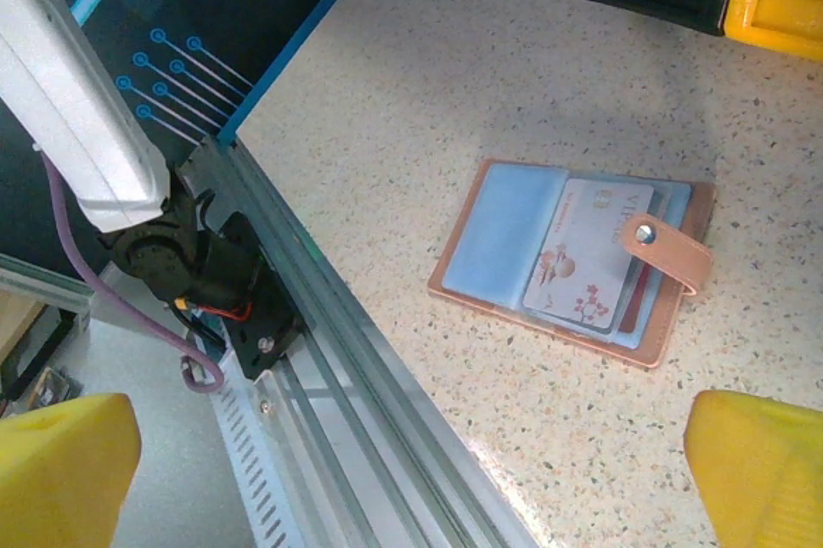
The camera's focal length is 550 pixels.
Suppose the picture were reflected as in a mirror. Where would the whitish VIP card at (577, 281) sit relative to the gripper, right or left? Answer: Left.
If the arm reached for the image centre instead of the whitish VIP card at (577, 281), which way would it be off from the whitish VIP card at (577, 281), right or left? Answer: Left.
